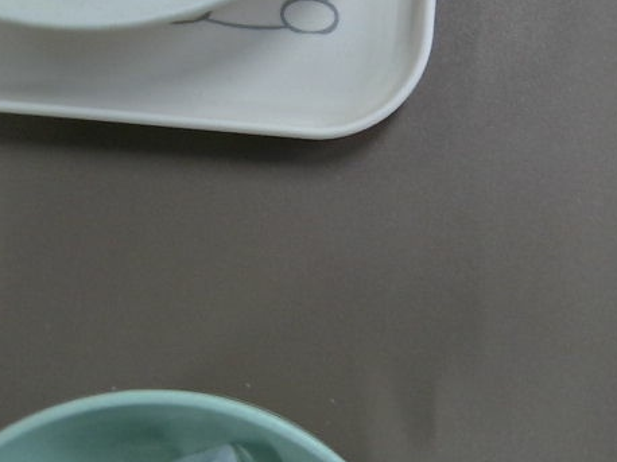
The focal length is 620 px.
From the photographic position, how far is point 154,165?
0.653ft

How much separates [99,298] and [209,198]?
0.153ft

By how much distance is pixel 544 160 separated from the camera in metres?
0.20

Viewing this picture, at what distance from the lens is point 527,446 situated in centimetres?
19.2

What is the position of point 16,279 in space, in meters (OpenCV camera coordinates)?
(-0.092, 0.015, 0.198)

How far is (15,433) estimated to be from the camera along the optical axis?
0.14 meters

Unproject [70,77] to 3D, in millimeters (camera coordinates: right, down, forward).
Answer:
(-75, -48, 199)

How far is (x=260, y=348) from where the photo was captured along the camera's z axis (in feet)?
0.64

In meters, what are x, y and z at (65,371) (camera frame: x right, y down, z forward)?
(-0.076, 0.044, 0.197)

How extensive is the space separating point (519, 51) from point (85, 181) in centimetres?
14.4

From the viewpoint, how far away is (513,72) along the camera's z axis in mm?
198

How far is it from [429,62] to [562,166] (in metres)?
0.05

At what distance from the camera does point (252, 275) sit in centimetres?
19.7

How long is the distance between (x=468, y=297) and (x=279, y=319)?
6.0 centimetres

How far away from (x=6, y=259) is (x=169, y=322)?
55 millimetres

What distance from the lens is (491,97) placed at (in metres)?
0.20

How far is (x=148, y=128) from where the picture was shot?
200 millimetres

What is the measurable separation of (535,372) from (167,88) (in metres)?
0.15
